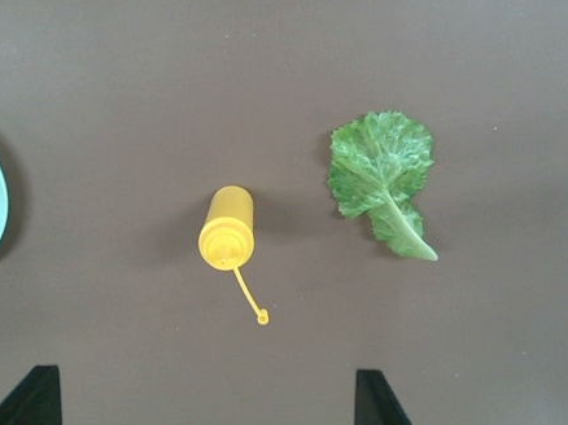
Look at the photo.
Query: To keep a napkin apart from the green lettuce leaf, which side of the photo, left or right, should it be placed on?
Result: left
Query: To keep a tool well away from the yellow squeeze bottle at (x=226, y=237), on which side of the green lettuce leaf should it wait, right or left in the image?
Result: right
